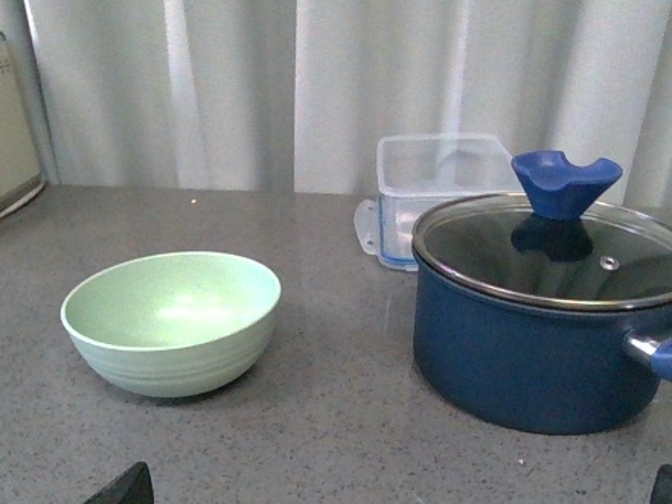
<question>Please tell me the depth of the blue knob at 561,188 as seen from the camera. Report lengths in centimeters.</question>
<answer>33.4 centimeters</answer>
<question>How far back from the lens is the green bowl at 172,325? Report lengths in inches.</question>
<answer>17.4 inches</answer>
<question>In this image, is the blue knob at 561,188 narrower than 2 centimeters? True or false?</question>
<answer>False</answer>
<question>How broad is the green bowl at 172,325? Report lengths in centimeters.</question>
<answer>12.5 centimeters</answer>
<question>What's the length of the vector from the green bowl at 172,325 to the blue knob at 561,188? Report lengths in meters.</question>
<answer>0.277 meters</answer>
